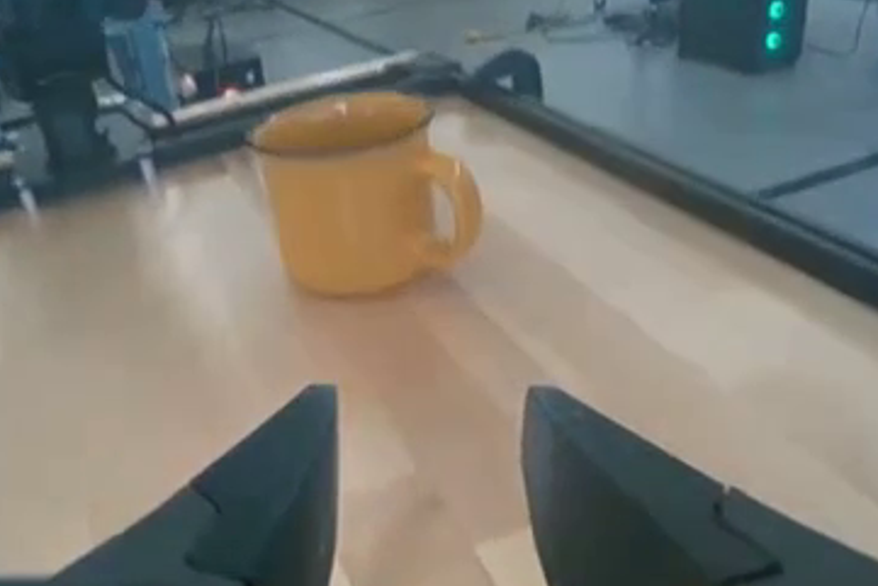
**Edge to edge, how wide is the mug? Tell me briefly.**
Somewhere near 111 mm.

